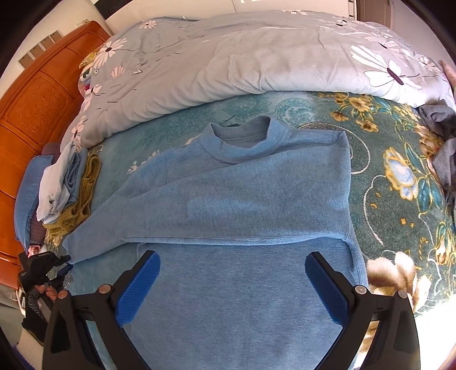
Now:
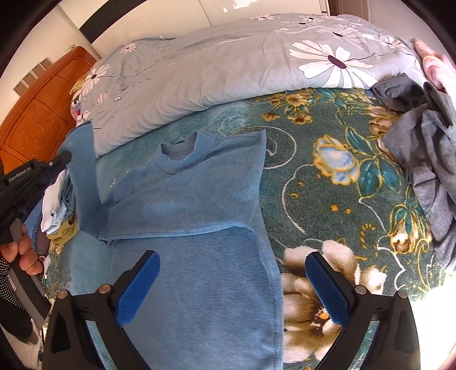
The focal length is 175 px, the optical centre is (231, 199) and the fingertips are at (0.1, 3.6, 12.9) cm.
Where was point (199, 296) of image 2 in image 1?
[276, 318]
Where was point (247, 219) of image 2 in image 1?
[347, 230]
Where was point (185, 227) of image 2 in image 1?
[261, 235]
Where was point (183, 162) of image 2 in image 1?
[250, 151]
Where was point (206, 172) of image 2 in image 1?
[281, 168]
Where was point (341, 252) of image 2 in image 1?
[406, 263]
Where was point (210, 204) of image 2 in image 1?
[295, 209]
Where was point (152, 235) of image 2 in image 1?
[205, 242]
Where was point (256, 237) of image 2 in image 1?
[354, 250]
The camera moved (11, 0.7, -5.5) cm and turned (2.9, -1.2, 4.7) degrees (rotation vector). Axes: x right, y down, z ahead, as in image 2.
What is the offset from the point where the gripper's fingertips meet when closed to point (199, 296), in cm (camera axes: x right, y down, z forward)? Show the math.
Match in image 1: (276, 318)
Lens distortion: too large to triangulate
Depth by eye: about 20.9 cm
Right of the camera: about -4.4 cm
Down from the camera: about 13.3 cm
Offset = (right, down, depth) - fingertips = (-4.4, 13.3, 20.9) - (0.1, 3.6, 12.9) = (-4.5, 9.7, 8.0) cm
Between the fingers? no
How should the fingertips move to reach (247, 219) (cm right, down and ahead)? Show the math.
Match in image 1: (347, 230)
Lens distortion: too large to triangulate
Depth by eye: about 20.9 cm
Right of the camera = (x - centre x) * depth / focal length = (247 - 231) * 20.9 / 175 = 1.9 cm
Down from the camera = (y - centre y) * depth / focal length = (219 - 199) * 20.9 / 175 = 2.4 cm
Offset = (right, down, depth) - fingertips = (1.9, 2.4, 20.9) - (0.1, 3.6, 12.9) = (1.8, -1.2, 8.0) cm
Between the fingers? no
